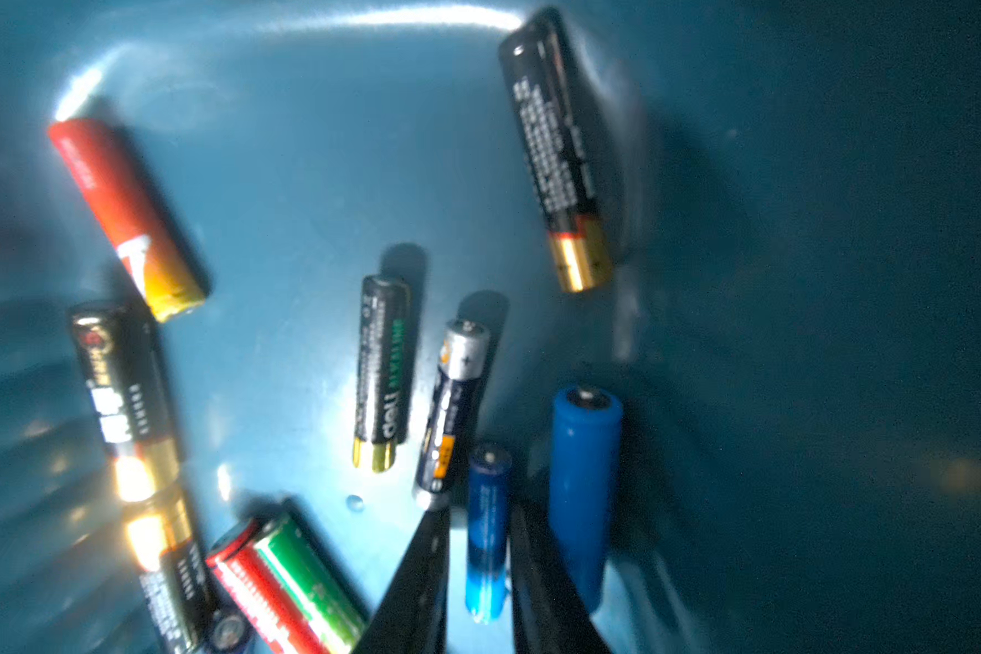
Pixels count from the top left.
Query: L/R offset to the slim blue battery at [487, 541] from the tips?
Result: 0.6 cm to the right, approximately.
